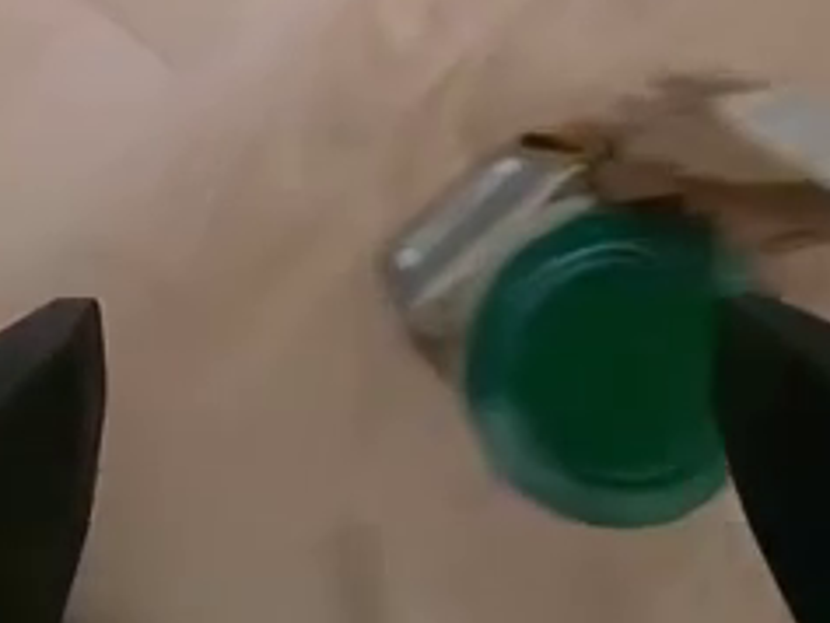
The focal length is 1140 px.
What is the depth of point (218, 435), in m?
0.259
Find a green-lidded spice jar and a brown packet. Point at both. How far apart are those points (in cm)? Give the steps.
Green-lidded spice jar: at (562, 288), depth: about 15.0 cm
Brown packet: at (786, 166), depth: about 16.2 cm
Difference across the image: about 3.9 cm
Depth difference = 16.2 - 15.0 = 1.2 cm
Total distance = sqrt(difference across the image^2 + depth difference^2) = sqrt(3.9^2 + 1.2^2) = 4.1 cm
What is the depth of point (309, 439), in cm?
25.9
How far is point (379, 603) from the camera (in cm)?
26.1
